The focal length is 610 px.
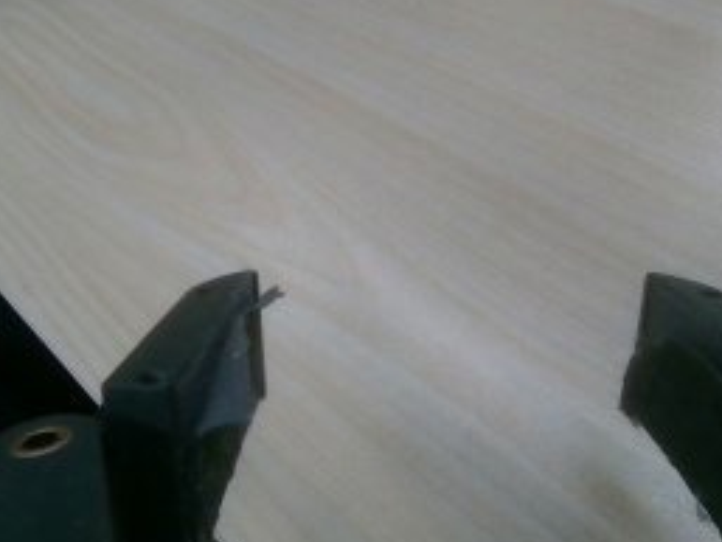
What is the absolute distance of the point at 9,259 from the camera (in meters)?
0.18

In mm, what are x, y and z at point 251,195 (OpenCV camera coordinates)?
(-31, -22, 175)

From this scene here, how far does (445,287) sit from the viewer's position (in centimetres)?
14.7

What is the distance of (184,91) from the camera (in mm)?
206

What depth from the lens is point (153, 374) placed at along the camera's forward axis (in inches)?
2.67

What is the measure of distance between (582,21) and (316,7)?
9.3 cm

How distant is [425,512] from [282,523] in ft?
0.10

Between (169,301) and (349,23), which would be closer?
(169,301)

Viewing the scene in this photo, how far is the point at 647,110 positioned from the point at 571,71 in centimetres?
2.6

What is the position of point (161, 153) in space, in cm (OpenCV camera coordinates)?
(-6.1, -3.6, 19.1)

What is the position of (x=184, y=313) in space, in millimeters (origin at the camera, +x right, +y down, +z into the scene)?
(-24, 6, 84)

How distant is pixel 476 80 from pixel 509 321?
83 mm

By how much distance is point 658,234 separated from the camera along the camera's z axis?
0.14m

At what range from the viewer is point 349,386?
138 millimetres

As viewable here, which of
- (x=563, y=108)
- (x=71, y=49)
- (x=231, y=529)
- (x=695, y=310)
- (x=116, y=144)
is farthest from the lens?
(x=71, y=49)

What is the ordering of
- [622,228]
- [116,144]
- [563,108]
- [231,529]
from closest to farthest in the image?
1. [231,529]
2. [622,228]
3. [563,108]
4. [116,144]

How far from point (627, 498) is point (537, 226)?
0.07m

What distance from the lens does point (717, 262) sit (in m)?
0.14

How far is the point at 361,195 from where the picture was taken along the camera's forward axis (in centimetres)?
16.7

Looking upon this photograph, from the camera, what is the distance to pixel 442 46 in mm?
195

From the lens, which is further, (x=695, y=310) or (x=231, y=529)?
(x=231, y=529)

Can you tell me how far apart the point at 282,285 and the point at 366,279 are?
0.02 meters
